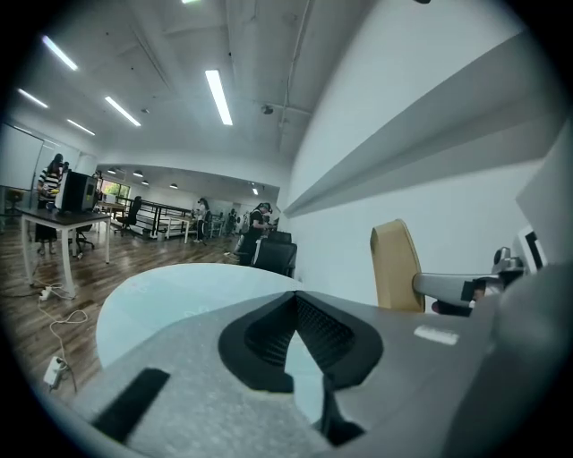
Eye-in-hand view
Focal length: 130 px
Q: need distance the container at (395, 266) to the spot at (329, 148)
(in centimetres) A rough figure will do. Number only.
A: 84
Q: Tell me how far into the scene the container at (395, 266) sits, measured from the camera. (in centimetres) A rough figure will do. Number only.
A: 16
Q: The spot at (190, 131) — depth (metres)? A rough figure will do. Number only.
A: 2.84
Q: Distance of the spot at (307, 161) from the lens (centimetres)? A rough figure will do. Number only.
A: 143
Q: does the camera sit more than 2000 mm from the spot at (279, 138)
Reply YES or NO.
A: YES
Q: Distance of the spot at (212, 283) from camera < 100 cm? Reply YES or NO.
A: YES
